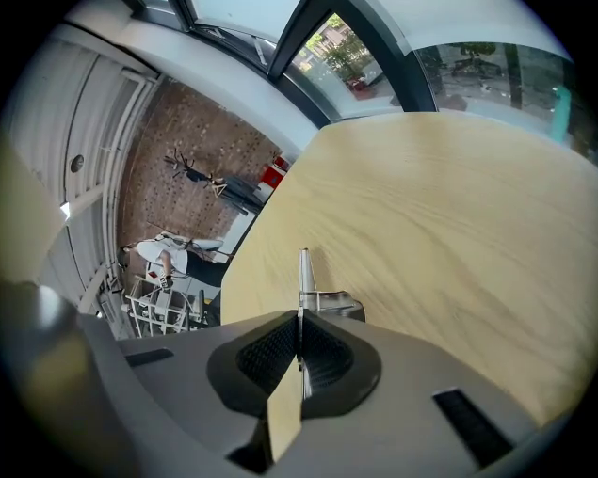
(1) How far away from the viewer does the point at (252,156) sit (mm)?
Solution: 2022 millimetres
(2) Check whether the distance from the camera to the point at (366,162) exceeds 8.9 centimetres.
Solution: yes
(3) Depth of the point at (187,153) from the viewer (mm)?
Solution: 1642 millimetres
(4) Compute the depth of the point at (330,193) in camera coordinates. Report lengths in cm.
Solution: 21.4 centimetres
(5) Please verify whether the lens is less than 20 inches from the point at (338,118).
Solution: no
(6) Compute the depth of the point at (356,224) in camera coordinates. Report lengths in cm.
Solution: 15.6 centimetres
